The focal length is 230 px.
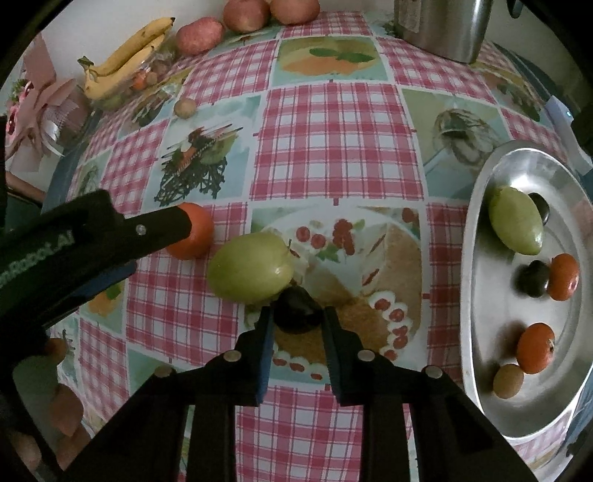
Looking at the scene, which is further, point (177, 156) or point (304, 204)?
point (177, 156)

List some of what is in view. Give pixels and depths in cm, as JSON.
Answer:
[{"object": "near-black plum", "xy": [296, 310], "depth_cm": 11.8}, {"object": "silver tray", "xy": [478, 281], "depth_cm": 11.4}, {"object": "yellow-green fruit", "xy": [250, 267], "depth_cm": 11.2}]

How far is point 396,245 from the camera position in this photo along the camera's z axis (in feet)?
0.440

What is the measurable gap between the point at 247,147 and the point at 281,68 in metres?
0.114

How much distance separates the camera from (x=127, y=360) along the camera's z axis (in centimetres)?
16.0

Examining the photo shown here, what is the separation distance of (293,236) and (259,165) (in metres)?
0.064

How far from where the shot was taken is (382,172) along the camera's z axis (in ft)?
0.471

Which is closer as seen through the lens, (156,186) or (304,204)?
(304,204)

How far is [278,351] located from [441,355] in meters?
0.108

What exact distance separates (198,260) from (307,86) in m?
0.183

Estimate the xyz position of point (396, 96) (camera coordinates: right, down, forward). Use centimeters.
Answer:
(9.0, -14.1, 15.2)

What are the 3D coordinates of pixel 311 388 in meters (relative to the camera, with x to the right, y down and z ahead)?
(0.010, 0.086, 0.128)

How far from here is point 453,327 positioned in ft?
0.381

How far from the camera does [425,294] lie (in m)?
0.125

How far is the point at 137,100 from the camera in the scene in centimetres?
24.7

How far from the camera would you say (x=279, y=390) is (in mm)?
132

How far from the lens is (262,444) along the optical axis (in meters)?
0.123

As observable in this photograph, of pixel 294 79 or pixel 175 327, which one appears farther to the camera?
pixel 294 79
